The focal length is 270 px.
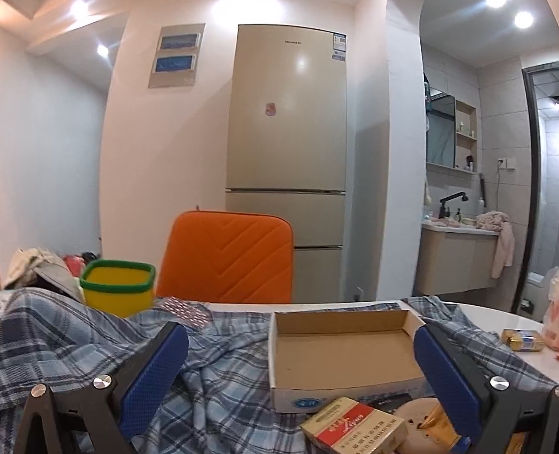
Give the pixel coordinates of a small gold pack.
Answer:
(521, 340)

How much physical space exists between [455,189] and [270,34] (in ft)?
5.659

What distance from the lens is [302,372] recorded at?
1.036 ft

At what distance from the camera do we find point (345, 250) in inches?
71.31

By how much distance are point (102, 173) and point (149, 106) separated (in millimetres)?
532

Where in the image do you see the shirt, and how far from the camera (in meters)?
[221,410], 0.229 meters

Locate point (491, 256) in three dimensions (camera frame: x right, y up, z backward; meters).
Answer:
(1.437, -0.172, -1.406)

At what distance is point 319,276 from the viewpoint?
47.36 inches

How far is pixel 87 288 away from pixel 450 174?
7.275 ft

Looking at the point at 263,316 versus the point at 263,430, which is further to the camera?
the point at 263,316

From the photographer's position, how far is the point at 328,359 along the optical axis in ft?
1.135

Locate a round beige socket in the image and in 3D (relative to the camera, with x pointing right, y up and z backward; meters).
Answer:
(420,431), at (0.123, -0.181, -0.162)

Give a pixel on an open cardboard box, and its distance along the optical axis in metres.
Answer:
(344, 348), 0.371 metres

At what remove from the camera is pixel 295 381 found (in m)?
0.298

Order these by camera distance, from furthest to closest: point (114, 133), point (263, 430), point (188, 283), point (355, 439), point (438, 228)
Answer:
point (114, 133), point (438, 228), point (188, 283), point (263, 430), point (355, 439)

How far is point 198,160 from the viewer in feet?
5.094

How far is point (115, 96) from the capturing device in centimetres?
141.7

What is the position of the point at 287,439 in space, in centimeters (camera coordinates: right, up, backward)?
(0.4, -20.5, -20.1)

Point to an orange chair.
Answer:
[226, 261]

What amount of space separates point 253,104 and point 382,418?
114.9 cm

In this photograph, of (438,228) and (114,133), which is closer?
(438,228)

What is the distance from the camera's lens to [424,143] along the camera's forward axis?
1.255 meters
